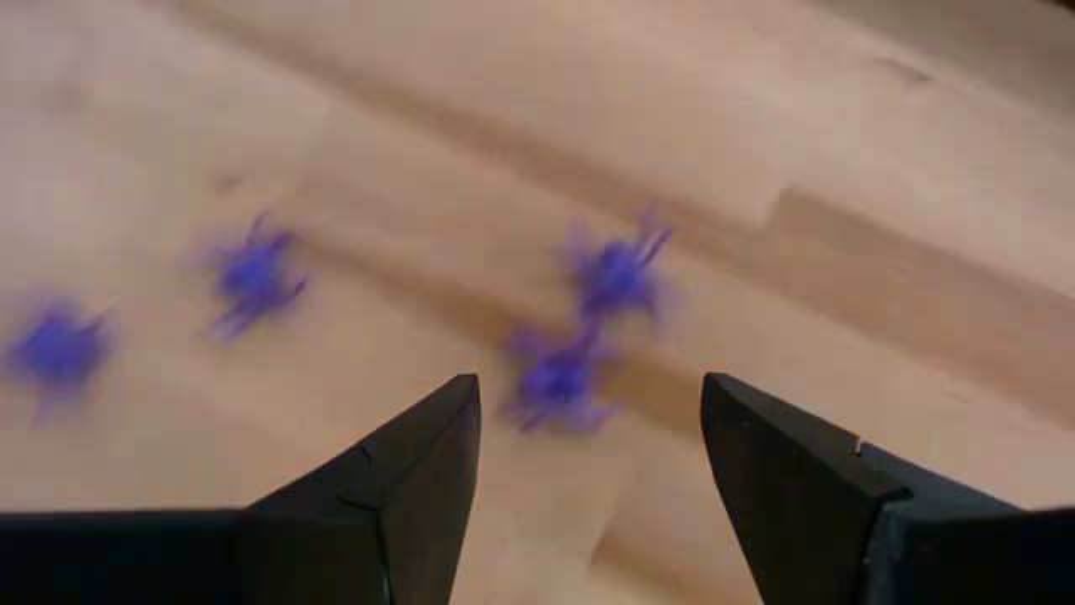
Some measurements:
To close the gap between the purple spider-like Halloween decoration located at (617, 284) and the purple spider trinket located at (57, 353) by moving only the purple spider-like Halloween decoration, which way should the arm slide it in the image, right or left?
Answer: left
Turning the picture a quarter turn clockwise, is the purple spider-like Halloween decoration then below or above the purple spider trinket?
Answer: below
